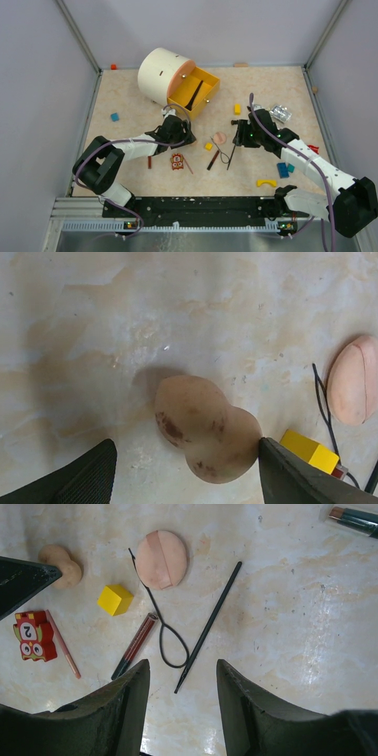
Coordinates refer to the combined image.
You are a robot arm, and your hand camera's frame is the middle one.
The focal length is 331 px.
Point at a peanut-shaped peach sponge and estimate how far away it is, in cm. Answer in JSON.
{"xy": [207, 428], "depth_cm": 13.7}
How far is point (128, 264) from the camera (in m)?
0.136
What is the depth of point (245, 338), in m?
0.174
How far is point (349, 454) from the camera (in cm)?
24.7
